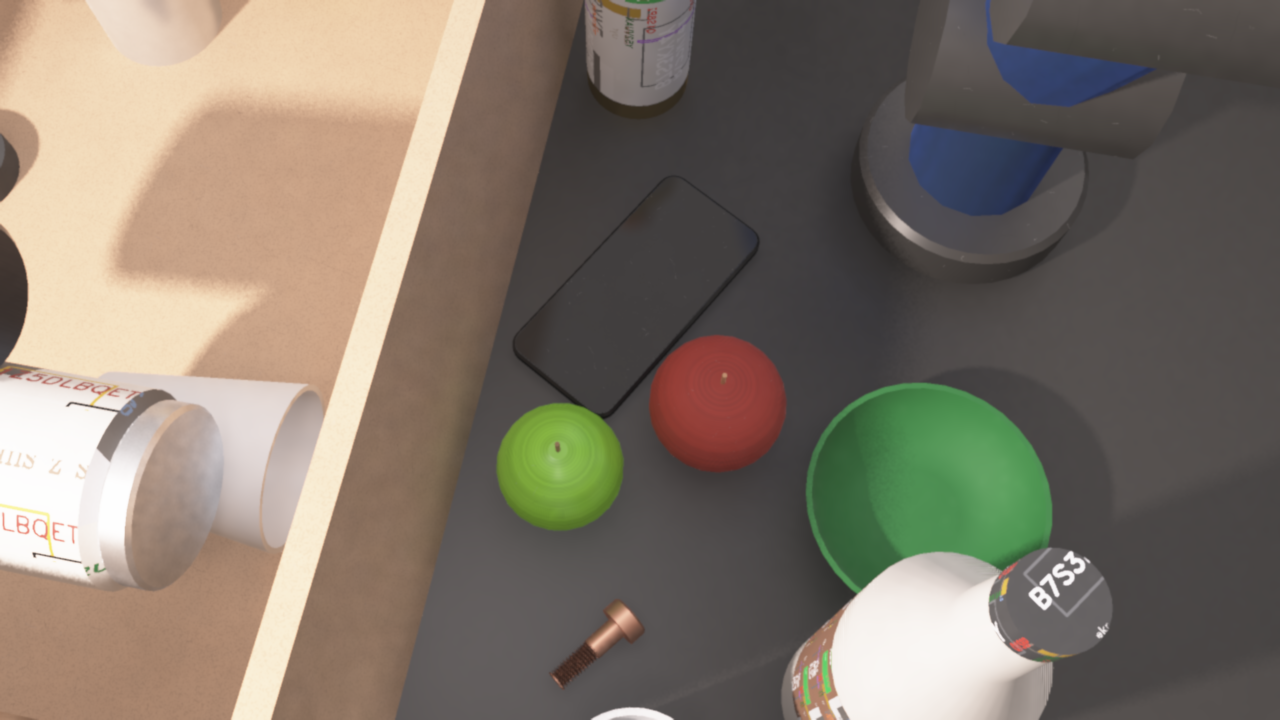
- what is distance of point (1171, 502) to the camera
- Around 66 cm.
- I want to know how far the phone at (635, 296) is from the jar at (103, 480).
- Around 31 cm.
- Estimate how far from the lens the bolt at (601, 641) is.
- Around 61 cm.
